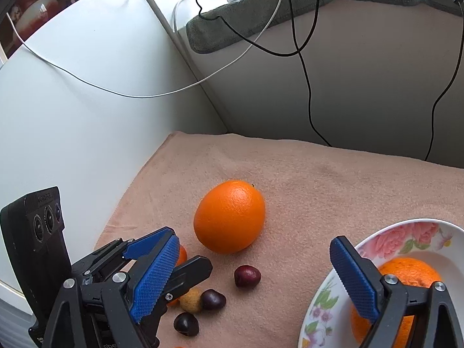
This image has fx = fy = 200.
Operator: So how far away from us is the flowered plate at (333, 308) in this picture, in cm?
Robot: around 11.9 cm
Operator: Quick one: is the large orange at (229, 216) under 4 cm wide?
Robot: no
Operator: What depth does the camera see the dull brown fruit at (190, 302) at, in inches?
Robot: around 6.5 in
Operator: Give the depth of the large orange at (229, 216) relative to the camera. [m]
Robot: around 0.169 m
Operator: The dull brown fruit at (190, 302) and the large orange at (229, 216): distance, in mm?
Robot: around 101 mm
